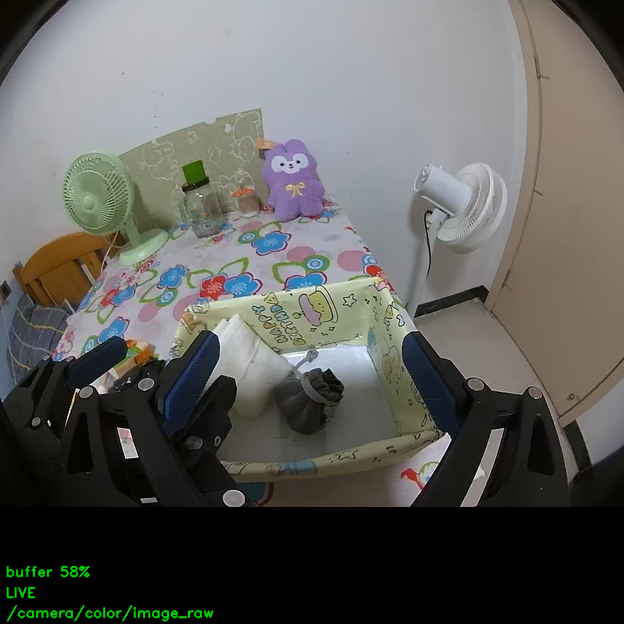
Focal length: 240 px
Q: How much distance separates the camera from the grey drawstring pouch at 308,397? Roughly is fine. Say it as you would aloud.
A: eighteen centimetres
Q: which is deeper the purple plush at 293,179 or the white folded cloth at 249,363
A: the purple plush
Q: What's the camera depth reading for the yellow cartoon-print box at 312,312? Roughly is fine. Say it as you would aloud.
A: twenty-two centimetres
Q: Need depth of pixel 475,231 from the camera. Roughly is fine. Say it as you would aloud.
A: fifty centimetres
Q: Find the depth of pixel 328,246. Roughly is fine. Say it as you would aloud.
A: forty-five centimetres
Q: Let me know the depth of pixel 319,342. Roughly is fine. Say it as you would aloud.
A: twenty-five centimetres
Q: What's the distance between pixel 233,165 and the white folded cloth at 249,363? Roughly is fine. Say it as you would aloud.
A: fifty-seven centimetres
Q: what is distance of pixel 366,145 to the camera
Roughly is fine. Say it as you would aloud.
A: sixty-two centimetres
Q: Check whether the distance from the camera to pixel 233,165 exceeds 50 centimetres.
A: yes
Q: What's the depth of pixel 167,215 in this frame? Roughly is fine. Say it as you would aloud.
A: sixty-four centimetres
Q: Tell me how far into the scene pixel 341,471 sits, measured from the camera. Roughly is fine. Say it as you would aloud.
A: ten centimetres
